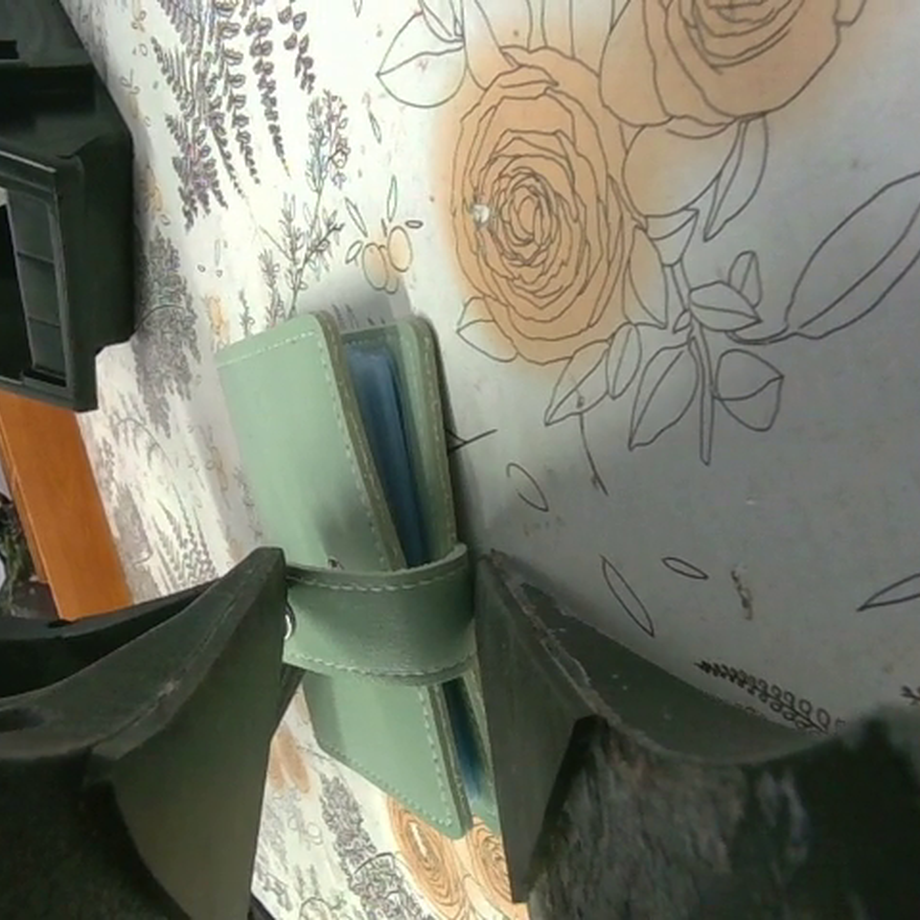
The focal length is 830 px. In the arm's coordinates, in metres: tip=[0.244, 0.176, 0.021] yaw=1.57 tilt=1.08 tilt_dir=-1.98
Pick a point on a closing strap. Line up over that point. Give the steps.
Closing strap: pixel (380, 621)
Where the gripper would land: (380, 571)
Offset right in the image ≈ 0.006 m
Offset up in the image ≈ -0.006 m
Image right, in the arm's axes = (cos(yaw), sin(yaw)) = (cos(1.57), sin(1.57)) = (0.001, 1.000)
Image up, in the arm's axes = (-sin(yaw), cos(yaw)) = (-1.000, 0.001)
Move = offset right × image right + offset up × image up = 0.006 × (0.001, 1.000) + (-0.006) × (-1.000, 0.001) = (0.006, 0.006) m
Goal = tip + move = (0.244, 0.176) + (0.006, 0.006) = (0.250, 0.182) m
Distance to move = √(0.006² + 0.006²) = 0.008 m
Lined up before the move (within 0.02 m)? 0.008 < 0.02, so yes
